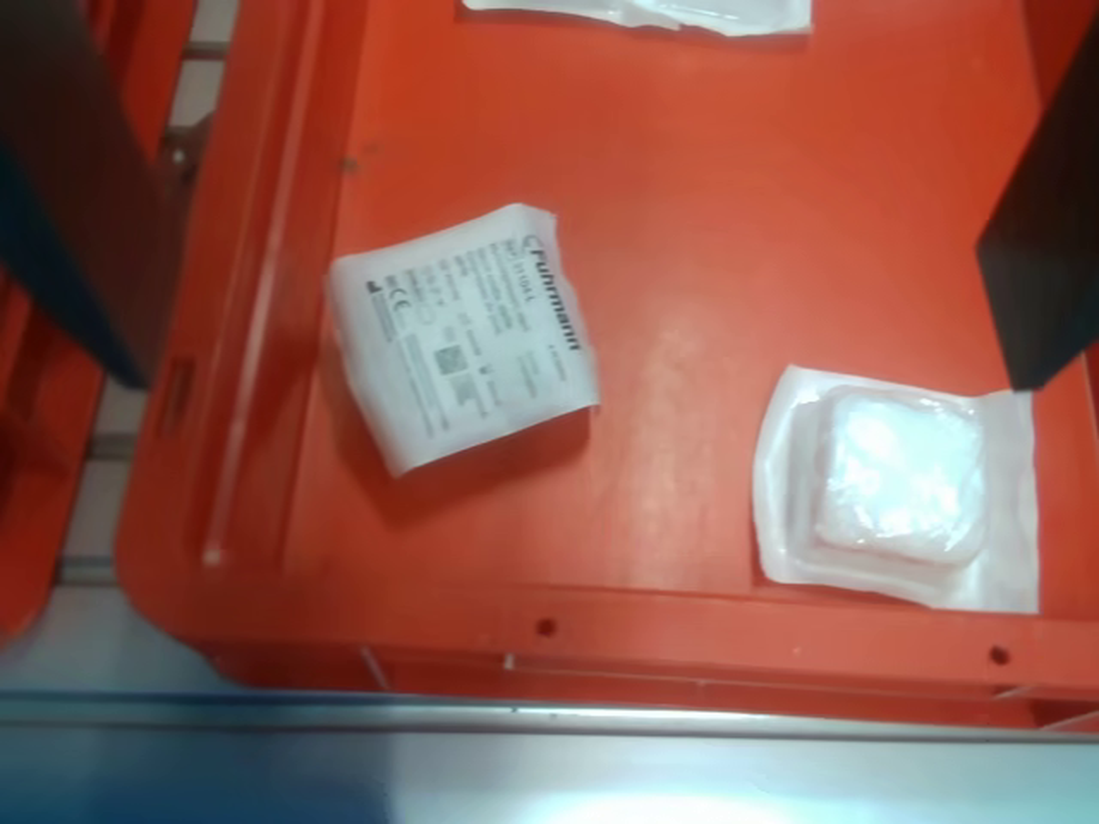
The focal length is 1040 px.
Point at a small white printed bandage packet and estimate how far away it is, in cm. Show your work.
Pixel: (459, 325)
Opposite edges: (348, 373), (575, 302)
Size in pixels = sqrt((575 - 348)**2 + (373 - 302)**2) = 238 px
Physical size ~ 7.3 cm
Distance = focal length * physical size / size in pixels = 1040 * 7.3 / 238 = 31.9 cm
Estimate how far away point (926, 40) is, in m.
0.406
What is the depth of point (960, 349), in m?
0.352
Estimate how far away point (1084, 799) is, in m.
0.297
